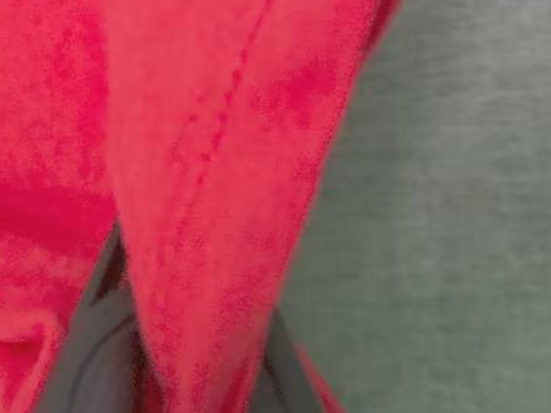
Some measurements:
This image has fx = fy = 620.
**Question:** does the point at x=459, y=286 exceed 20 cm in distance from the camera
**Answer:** No.

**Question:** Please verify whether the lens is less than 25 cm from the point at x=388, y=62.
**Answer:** Yes.

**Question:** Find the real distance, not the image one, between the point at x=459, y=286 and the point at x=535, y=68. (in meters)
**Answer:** 0.039 m.

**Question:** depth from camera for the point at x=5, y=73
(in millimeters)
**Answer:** 118 mm.

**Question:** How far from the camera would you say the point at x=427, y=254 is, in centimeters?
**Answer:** 11.5 cm.

